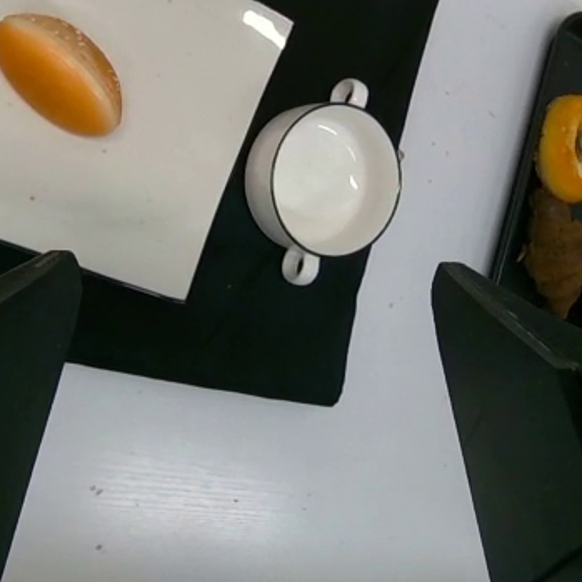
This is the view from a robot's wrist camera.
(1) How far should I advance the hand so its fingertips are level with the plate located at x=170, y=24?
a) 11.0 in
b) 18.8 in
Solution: a) 11.0 in
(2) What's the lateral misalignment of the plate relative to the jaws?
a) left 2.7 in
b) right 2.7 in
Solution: a) left 2.7 in
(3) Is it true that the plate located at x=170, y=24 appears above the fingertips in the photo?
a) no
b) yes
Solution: b) yes
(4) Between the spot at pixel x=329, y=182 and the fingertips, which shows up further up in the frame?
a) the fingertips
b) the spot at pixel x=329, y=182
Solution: b) the spot at pixel x=329, y=182
